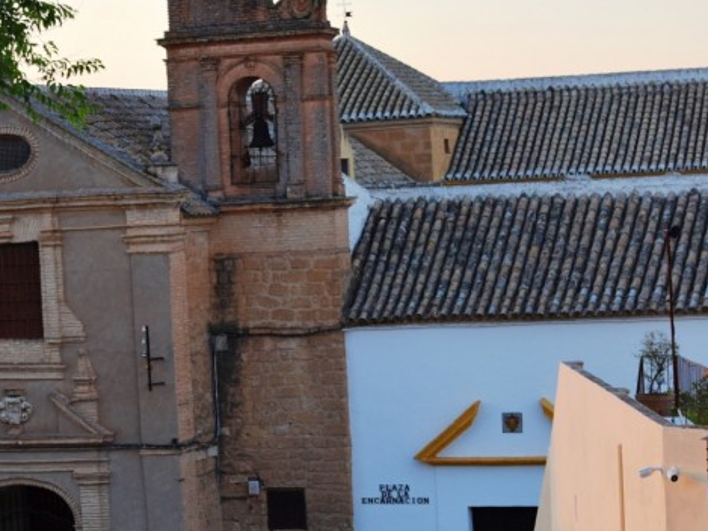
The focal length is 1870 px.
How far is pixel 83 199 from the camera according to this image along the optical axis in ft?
73.5

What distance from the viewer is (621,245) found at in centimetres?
2312

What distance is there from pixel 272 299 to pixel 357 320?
1.13 metres

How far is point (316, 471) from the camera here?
76.5ft

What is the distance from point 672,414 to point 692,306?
5.50 meters

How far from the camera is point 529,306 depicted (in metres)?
22.5

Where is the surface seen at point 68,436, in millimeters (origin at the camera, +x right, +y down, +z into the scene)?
(-3452, 2073, 22595)

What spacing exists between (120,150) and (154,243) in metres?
1.25

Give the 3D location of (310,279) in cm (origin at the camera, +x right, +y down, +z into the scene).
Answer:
(-55, 18, 2333)

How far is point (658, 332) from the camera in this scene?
72.0 ft

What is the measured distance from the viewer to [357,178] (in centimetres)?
3084

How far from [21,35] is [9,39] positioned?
5.1 inches

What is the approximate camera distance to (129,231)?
22.4 m

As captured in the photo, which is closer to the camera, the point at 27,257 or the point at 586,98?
the point at 27,257

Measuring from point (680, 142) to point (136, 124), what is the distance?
1339cm

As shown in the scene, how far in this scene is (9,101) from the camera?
22.6 metres

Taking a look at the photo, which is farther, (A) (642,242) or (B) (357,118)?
(B) (357,118)

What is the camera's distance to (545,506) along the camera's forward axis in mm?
17373

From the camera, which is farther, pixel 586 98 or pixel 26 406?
pixel 586 98

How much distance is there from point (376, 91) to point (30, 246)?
1545 cm

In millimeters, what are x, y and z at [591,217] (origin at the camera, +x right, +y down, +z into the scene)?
(3015, -604, 23768)
